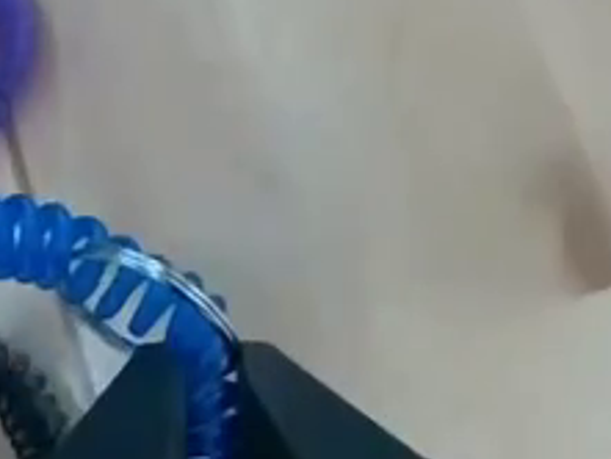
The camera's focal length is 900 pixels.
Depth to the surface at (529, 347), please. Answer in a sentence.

From the look of it, the surface at (529, 347) is 14.8 cm from the camera.

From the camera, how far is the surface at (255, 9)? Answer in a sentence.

The distance from the camera to the surface at (255, 9) is 15.1 cm.

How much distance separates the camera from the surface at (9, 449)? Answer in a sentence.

From the viewpoint of this photo, the surface at (9, 449) is 14.0 cm away.

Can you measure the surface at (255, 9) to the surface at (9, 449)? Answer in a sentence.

In the real scene, the surface at (255, 9) and the surface at (9, 449) are separated by 8.3 cm, point to point.

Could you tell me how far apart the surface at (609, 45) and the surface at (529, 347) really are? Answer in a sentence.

The surface at (609, 45) and the surface at (529, 347) are 5.0 cm apart.

